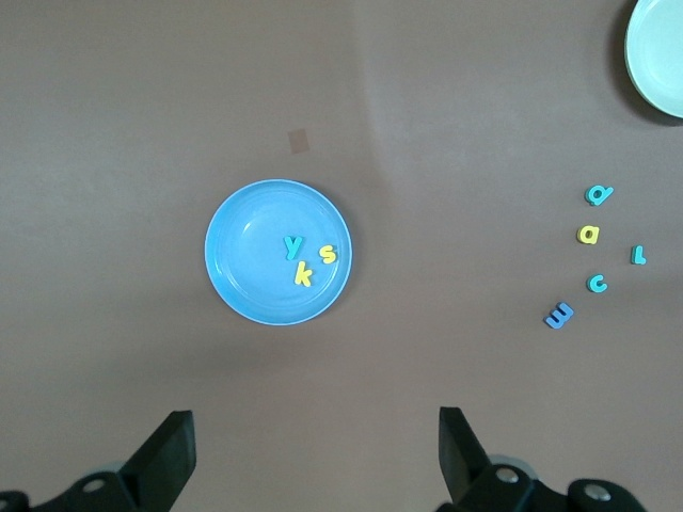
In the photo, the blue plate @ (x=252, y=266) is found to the left of the gripper.
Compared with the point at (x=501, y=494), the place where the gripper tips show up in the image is higher.
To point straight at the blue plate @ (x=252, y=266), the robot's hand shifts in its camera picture up.
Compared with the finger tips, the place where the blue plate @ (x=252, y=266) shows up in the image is higher.
